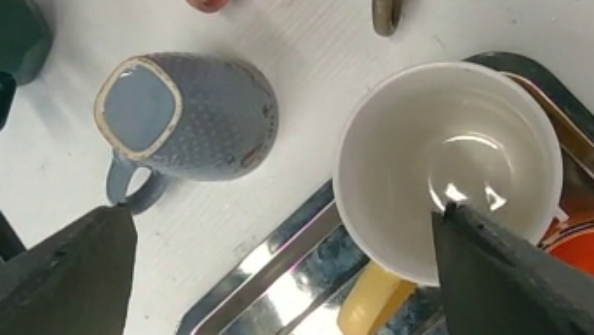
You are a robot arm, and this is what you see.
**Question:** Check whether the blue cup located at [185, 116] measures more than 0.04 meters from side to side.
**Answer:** yes

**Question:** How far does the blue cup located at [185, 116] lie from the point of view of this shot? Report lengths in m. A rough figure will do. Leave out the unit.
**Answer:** 0.30

